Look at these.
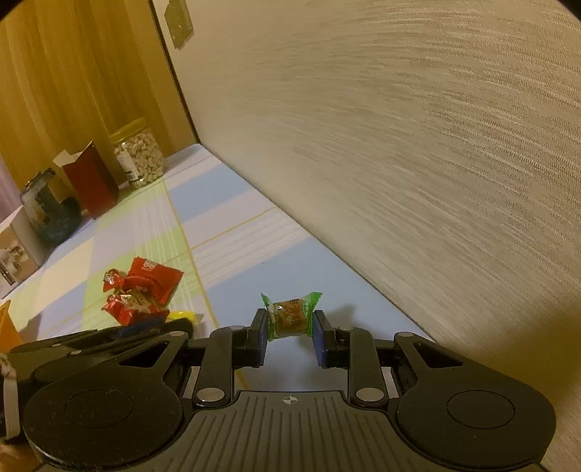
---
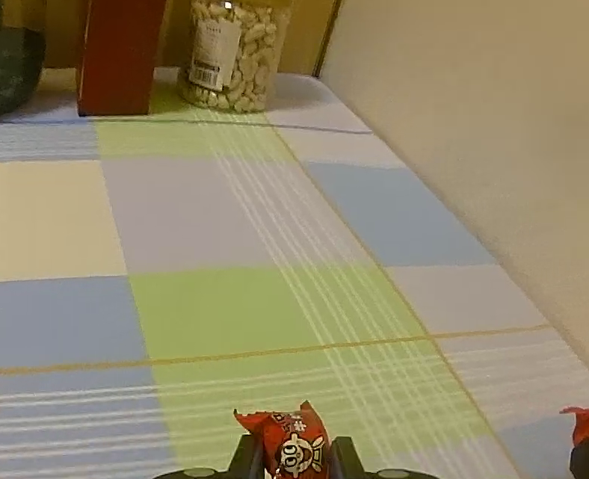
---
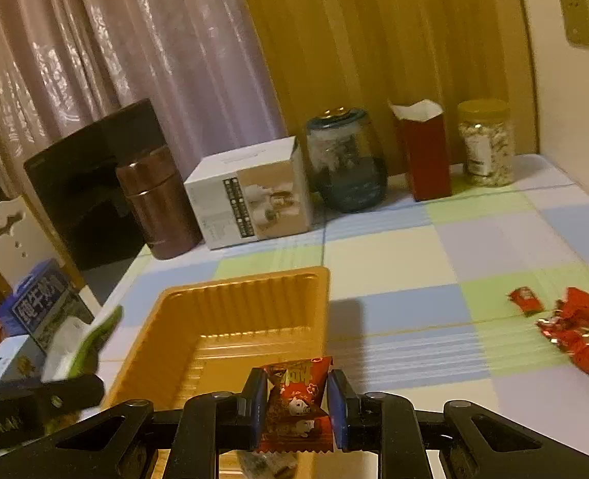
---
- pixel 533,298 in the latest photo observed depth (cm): 35.2
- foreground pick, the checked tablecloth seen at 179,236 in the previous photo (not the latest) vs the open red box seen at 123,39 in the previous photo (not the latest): checked tablecloth
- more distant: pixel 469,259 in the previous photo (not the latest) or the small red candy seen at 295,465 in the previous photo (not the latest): pixel 469,259 in the previous photo (not the latest)
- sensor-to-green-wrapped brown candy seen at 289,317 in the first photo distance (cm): 13.8
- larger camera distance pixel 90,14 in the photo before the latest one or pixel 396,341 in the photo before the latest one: pixel 90,14 in the photo before the latest one
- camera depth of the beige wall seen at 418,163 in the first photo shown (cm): 11.4
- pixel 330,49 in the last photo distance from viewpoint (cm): 63.7
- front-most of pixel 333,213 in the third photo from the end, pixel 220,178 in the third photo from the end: pixel 333,213 in the third photo from the end
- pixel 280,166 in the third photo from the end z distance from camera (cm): 27.3
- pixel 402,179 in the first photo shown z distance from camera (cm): 13.0
